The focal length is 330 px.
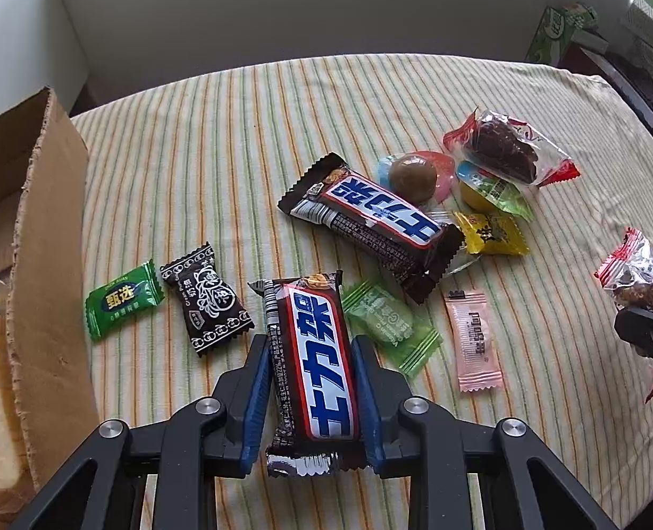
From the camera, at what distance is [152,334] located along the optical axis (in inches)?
5.21

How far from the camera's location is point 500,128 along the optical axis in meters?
0.151

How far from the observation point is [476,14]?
0.536m

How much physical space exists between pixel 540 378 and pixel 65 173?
0.274m

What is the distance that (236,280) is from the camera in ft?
0.480

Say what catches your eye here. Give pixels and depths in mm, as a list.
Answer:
- striped tablecloth (223, 136): 186 mm
- cardboard box (47, 247): 105 mm

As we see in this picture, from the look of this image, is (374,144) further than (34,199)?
Yes

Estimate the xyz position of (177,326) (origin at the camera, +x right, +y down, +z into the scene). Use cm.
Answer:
(-6.7, 2.8, 13.5)

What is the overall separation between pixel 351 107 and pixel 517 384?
193 mm

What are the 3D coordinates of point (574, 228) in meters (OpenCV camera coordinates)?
(0.165, -0.023, 0.170)

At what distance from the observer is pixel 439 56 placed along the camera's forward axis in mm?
244

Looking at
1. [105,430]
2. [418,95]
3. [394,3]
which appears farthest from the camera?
[394,3]

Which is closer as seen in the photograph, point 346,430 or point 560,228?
point 346,430

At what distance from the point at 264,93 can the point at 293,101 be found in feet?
0.077

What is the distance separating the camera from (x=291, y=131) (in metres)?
0.189

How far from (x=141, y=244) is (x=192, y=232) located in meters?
0.029

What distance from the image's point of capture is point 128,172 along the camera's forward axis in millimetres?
174

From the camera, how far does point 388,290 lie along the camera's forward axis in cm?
14.7
